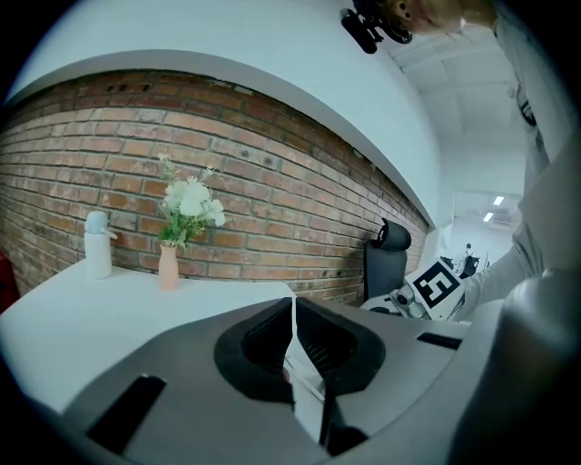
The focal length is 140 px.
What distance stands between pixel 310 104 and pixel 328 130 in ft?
0.619

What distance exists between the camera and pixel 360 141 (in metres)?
0.500

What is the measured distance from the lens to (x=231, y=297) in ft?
1.206

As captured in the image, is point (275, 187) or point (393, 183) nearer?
point (275, 187)

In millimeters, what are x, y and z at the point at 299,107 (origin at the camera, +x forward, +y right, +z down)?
(396, 30, -448)

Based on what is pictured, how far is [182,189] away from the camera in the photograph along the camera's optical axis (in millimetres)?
256

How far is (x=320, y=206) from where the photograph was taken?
578 millimetres

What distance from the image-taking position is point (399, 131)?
1.972 feet

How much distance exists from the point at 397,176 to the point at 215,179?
0.939m

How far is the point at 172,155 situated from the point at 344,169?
692mm

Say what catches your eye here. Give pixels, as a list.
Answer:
- pale bottle [97, 245]

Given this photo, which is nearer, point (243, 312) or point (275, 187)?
point (243, 312)

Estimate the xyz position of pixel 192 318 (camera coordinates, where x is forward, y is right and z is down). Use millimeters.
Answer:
(242, -225, 198)

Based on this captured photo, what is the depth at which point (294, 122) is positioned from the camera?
1.496 ft

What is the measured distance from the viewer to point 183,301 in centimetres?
27.9

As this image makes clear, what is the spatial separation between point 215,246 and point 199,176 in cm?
22.7

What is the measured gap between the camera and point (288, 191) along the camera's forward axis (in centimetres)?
49.9

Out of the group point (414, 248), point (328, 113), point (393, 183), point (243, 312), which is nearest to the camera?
point (243, 312)
